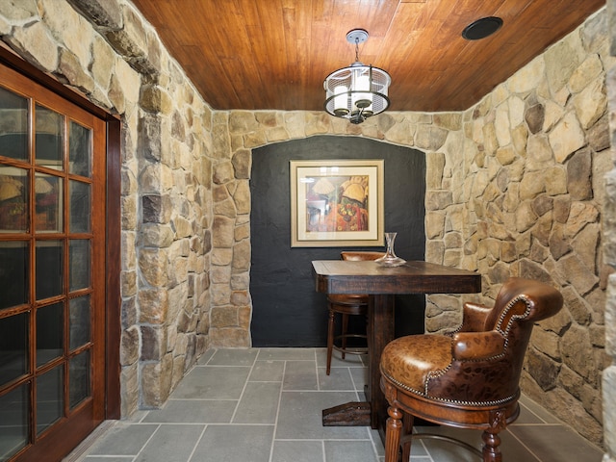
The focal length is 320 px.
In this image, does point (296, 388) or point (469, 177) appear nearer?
point (296, 388)

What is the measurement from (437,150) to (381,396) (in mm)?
2378

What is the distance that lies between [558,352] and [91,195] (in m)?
2.88

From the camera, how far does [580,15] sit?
174 centimetres

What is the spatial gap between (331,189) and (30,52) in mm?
2301

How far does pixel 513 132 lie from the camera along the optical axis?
2.41 m

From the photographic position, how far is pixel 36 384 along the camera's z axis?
135 cm

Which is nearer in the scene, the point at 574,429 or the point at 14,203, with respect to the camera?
the point at 14,203

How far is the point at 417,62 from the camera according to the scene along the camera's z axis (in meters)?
2.23

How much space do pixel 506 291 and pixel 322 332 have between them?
2.05 m

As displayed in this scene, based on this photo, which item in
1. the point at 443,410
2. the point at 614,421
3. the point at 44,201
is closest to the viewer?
the point at 614,421

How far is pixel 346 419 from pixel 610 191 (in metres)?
1.70

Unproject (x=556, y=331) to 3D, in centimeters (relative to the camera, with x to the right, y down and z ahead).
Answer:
(153, 62, 195)

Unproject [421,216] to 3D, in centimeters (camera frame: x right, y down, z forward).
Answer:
(113, -15, 316)

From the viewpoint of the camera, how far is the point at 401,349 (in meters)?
1.33

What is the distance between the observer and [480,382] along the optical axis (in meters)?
1.10

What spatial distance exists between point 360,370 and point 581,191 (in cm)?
193

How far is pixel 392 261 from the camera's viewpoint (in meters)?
1.94

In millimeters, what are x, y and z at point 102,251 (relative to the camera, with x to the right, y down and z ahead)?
(-1169, 118, 1801)

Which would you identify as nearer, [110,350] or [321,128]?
[110,350]

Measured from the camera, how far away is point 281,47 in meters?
2.04

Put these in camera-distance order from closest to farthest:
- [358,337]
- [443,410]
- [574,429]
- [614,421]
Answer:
1. [614,421]
2. [443,410]
3. [574,429]
4. [358,337]

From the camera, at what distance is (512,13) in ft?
5.64
